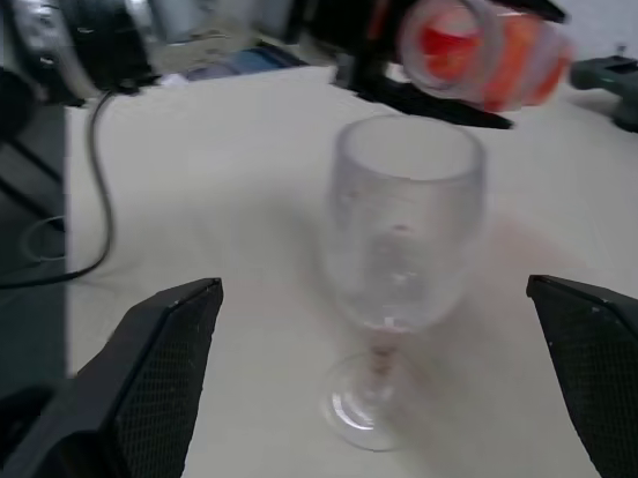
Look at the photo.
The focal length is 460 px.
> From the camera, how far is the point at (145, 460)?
6.4cm
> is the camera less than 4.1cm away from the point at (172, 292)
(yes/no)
no
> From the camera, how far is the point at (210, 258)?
37.7cm
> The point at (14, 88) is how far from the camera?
25.3cm
